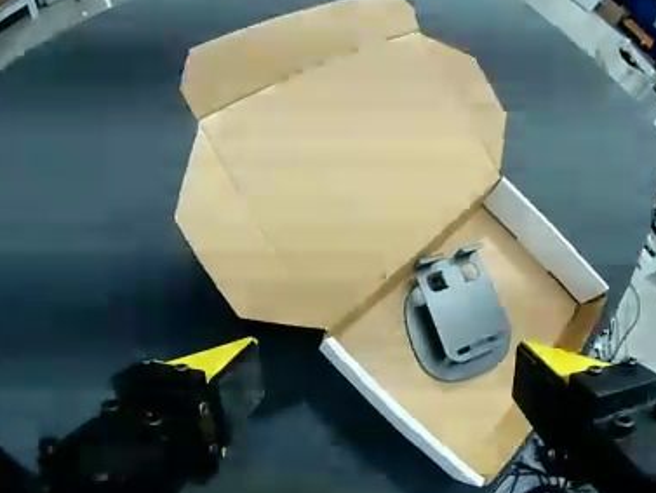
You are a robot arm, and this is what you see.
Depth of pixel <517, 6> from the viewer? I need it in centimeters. Looks like 51.0cm.
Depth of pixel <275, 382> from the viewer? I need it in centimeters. Looks like 23.2cm.
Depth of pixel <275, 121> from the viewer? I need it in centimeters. Looks like 20.1cm.
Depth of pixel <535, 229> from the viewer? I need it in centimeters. Looks like 27.4cm.
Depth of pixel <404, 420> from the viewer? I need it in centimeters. Looks like 18.9cm.
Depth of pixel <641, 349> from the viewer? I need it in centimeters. Looks like 108.4cm.
